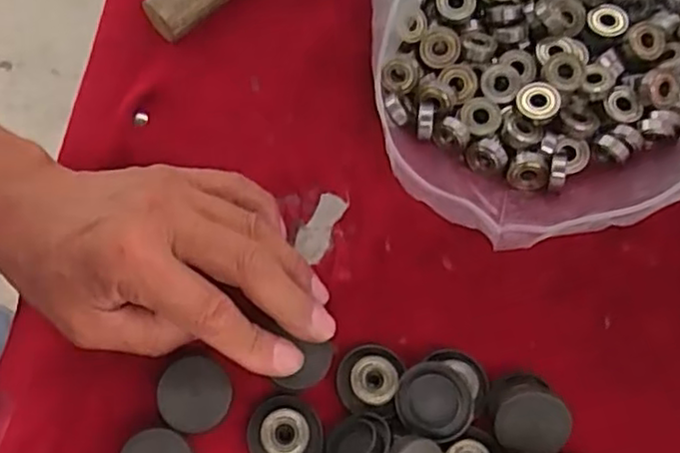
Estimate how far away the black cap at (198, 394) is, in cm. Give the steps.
Edge pixels: (194, 353), (194, 434)
Real span ≈ 3.7 cm
Apparent span = 434 - 353 = 81 px
Focal length ≈ 680 px
Depth = focal length * real span / apparent span = 680 * 3.7 / 81 = 31.1 cm
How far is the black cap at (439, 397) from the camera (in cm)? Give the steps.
Edge pixels: (437, 362), (437, 442)
Real span ≈ 3.6 cm
Apparent span = 442 - 362 = 80 px
Depth = focal length * real span / apparent span = 680 * 3.6 / 80 = 30.6 cm
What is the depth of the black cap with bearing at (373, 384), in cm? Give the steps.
Edge pixels: (369, 344), (369, 411)
Real span ≈ 3.1 cm
Apparent span = 411 - 344 = 67 px
Depth = focal length * real span / apparent span = 680 * 3.1 / 67 = 31.5 cm
